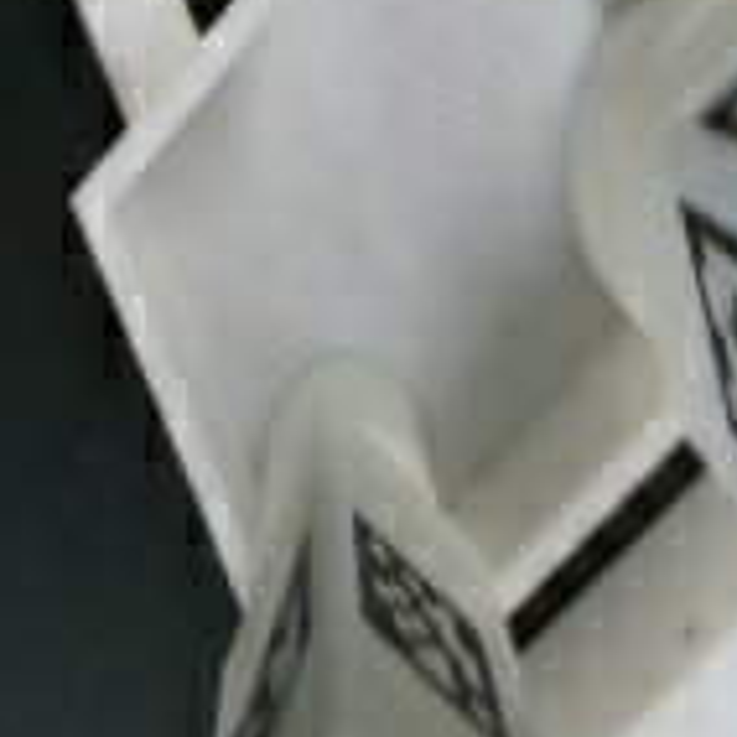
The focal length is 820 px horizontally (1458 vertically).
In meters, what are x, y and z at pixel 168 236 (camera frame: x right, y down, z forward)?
(-0.038, -0.014, 0.152)

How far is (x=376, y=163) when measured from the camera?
0.15 metres

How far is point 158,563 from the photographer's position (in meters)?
0.16

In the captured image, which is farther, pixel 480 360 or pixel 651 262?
pixel 480 360

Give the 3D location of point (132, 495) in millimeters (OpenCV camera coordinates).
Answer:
(-47, 14, 160)

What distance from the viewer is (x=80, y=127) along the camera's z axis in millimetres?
149

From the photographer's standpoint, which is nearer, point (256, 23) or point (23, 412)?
point (256, 23)

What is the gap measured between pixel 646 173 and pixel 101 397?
0.328 ft

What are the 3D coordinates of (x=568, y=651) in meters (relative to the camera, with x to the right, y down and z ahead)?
(0.039, 0.031, 0.161)

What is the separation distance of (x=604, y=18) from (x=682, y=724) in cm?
7.2

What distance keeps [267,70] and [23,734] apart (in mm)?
91

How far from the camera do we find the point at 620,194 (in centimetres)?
13.2

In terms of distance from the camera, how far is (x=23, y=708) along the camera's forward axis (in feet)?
0.54

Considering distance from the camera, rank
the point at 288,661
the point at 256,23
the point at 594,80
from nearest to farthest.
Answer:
the point at 288,661
the point at 256,23
the point at 594,80

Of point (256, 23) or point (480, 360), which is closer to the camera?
point (256, 23)

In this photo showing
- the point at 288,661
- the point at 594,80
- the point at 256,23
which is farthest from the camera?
the point at 594,80

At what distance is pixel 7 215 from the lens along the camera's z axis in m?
0.15

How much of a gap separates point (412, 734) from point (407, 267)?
0.272ft

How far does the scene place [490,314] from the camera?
0.16m

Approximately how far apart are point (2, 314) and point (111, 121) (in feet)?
0.10

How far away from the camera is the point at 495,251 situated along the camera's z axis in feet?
0.52

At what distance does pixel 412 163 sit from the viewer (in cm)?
15.4

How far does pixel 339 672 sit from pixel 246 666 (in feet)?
0.14
